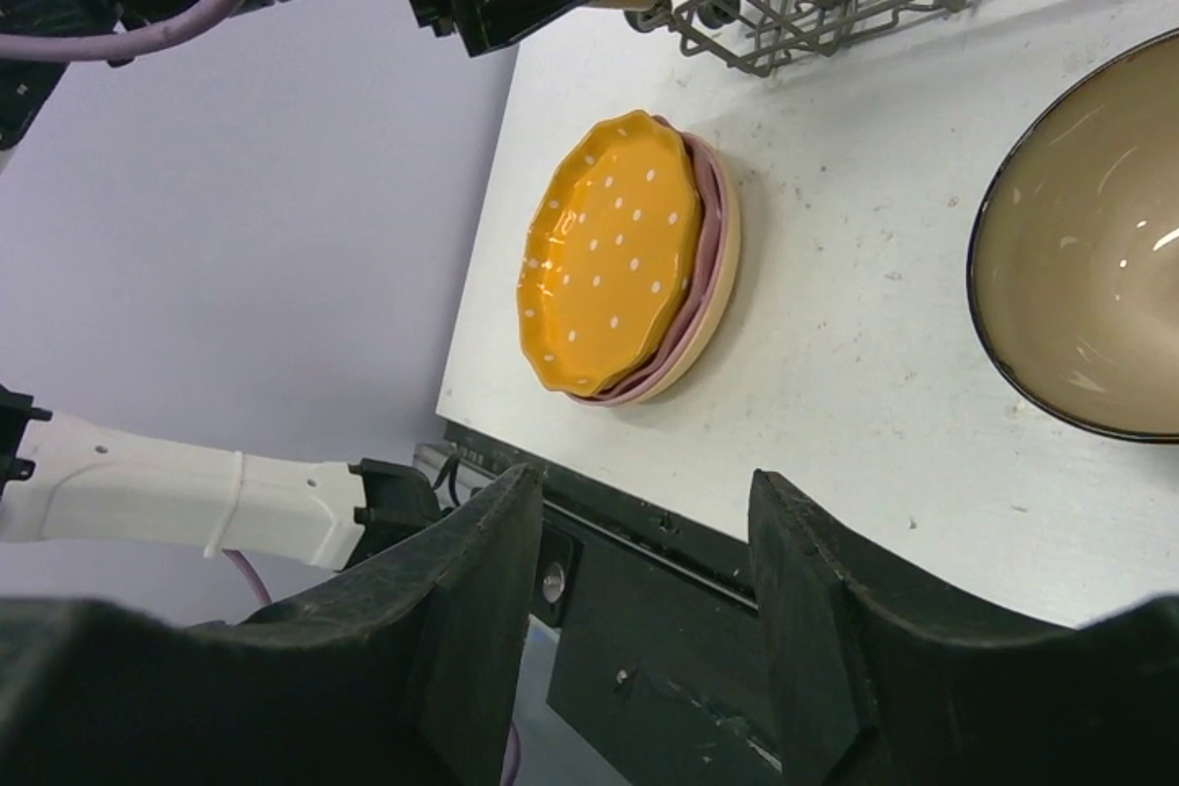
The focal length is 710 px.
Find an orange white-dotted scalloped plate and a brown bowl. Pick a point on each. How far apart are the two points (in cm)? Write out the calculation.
Orange white-dotted scalloped plate: pixel (616, 228), depth ≈ 49.0 cm
Brown bowl: pixel (1160, 279), depth ≈ 25.5 cm
Difference in the image plane ≈ 22.2 cm
Depth difference = 49.0 - 25.5 = 23.5 cm
Distance = √(difference in the image plane² + depth difference²) = √(22.2² + 23.5²) = 32.3 cm
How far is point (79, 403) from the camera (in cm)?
65.5
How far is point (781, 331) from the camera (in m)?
0.42
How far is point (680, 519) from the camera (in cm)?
46.1
